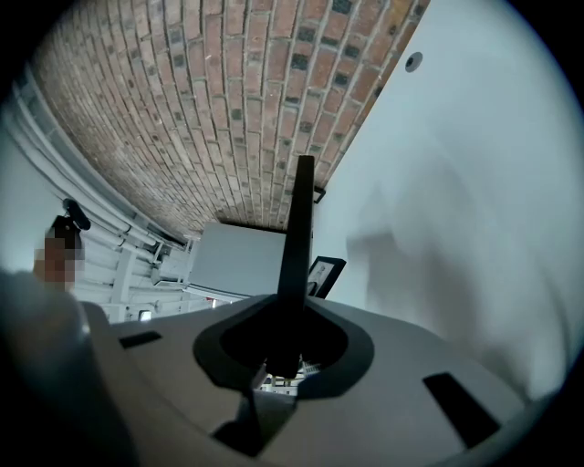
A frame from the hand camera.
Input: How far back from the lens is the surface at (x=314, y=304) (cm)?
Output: Close to 8.6 cm.
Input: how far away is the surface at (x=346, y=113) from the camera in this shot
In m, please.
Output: 0.335 m, roughly.
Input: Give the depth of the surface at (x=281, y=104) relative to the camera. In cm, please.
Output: 33.7 cm or so.
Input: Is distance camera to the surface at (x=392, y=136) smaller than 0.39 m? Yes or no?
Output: Yes
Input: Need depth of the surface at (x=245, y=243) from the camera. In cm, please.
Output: The surface at (x=245, y=243) sits about 102.4 cm away.
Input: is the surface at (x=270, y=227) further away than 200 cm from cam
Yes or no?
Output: No
